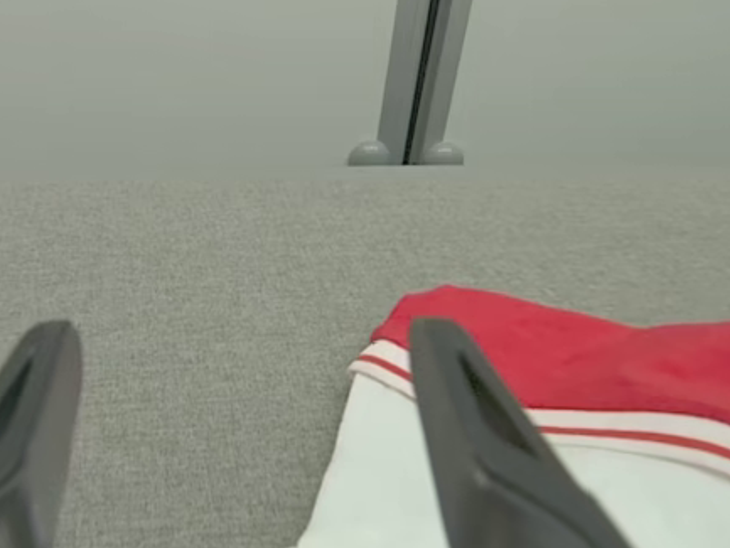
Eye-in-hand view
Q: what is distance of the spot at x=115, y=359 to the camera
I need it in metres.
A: Roughly 0.279 meters from the viewpoint.
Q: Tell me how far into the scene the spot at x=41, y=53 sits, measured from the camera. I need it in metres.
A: That's 0.681 meters.
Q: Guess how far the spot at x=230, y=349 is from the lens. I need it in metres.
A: Its depth is about 0.291 meters.
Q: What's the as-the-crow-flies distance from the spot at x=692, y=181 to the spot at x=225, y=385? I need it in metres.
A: I get 0.323 meters.
